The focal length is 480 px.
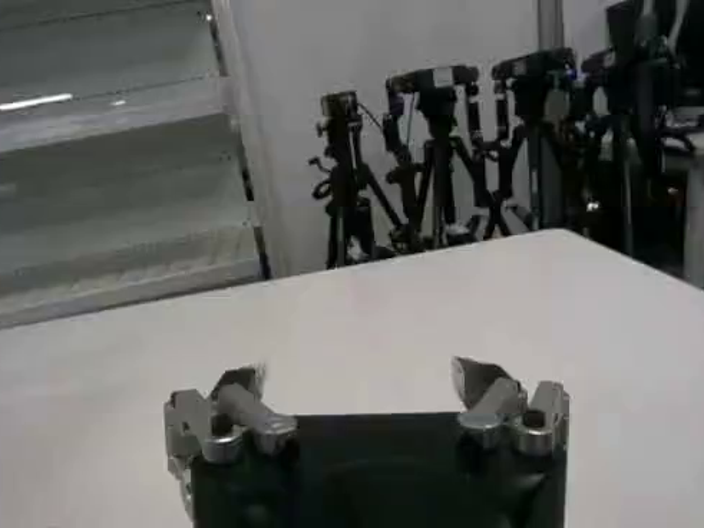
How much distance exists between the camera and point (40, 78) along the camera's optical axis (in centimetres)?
128.8

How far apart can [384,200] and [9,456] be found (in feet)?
3.33

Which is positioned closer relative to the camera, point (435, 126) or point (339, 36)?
point (435, 126)

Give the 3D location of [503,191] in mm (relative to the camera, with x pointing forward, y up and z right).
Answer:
(1414, 214, 452)

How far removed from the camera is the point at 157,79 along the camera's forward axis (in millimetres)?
1337

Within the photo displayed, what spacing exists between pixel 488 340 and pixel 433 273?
0.20 metres

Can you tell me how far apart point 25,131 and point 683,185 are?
1615 mm

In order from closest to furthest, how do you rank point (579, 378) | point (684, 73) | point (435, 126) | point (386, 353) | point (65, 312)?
point (579, 378), point (386, 353), point (65, 312), point (435, 126), point (684, 73)

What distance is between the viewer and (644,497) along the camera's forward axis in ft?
0.85

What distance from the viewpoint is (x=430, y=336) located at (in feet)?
1.58

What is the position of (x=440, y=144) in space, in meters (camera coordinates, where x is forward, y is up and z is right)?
(1.248, 0.312, 0.233)

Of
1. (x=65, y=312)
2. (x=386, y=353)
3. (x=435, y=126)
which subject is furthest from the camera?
(x=435, y=126)

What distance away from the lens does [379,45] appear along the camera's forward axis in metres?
1.59

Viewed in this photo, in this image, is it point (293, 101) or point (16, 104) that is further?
point (293, 101)

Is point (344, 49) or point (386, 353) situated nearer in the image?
point (386, 353)

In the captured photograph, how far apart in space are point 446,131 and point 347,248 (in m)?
0.41

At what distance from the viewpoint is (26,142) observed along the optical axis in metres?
0.97

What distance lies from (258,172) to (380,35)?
629 mm

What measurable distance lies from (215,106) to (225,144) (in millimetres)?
328

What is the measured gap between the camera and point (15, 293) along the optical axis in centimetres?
117.2

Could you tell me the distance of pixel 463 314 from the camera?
515mm

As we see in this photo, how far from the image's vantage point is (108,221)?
138.3 cm

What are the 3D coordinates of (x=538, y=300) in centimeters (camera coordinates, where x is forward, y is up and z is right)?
(51.6, -4.0, 20.3)
